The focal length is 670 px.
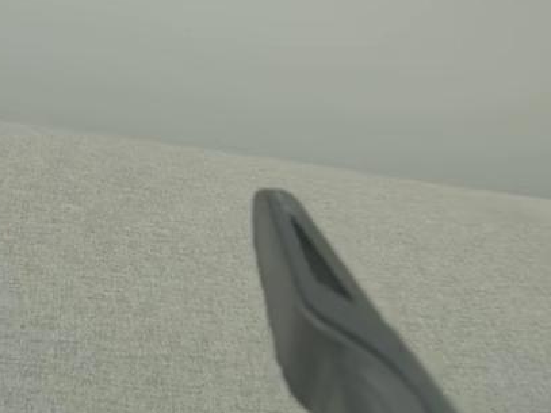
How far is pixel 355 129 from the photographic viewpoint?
30.63 inches

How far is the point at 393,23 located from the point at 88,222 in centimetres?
46.8

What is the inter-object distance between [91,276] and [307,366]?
24.6 cm

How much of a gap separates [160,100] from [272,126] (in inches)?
5.08

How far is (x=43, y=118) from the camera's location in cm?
68.5

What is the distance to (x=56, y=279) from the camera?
30.4 cm

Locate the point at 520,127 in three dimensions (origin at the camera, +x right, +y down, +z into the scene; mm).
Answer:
(264, -90, 824)

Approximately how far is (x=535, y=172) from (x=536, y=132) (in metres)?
0.056

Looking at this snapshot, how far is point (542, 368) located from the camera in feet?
1.221

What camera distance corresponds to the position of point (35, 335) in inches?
10.69

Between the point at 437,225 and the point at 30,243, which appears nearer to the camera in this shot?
the point at 30,243

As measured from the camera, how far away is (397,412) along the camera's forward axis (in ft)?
0.243

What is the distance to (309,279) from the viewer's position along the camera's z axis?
0.089 m

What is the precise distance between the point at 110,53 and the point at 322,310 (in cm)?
62.9

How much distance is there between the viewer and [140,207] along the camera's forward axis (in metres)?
0.382

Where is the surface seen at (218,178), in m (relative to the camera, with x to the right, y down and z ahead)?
(-0.038, -0.020, 0.456)

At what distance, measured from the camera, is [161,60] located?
26.87 inches

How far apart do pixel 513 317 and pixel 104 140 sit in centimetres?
27.7

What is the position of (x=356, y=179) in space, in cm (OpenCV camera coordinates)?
(5.9, -2.2, 53.6)
